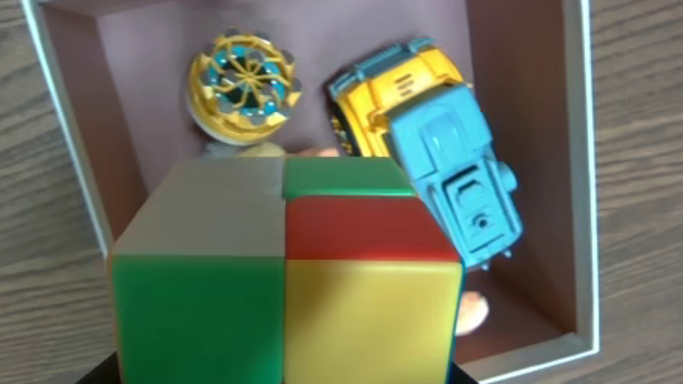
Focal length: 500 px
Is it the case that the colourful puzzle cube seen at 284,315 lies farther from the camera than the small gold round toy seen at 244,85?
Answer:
No.
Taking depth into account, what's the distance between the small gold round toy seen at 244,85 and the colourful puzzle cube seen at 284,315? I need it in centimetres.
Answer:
17.0 centimetres.
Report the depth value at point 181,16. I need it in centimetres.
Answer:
23.9 centimetres.
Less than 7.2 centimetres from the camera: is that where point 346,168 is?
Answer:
No.
